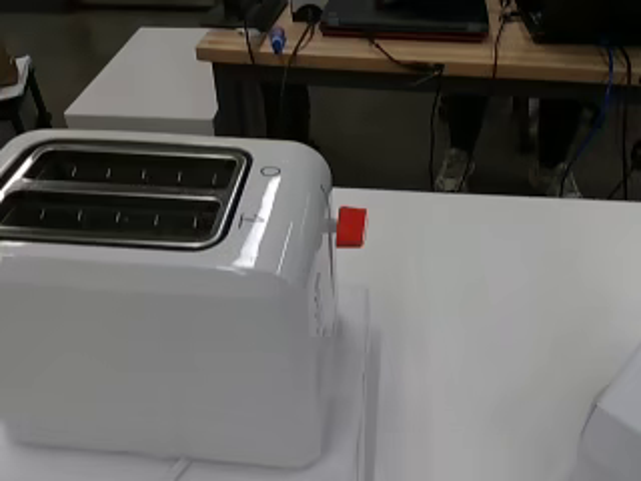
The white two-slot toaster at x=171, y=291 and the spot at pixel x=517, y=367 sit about 356 mm from each other.
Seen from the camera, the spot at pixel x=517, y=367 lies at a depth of 567 mm.
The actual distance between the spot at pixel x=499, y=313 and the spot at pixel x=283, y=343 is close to 325 mm.
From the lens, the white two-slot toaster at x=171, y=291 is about 348 mm away.
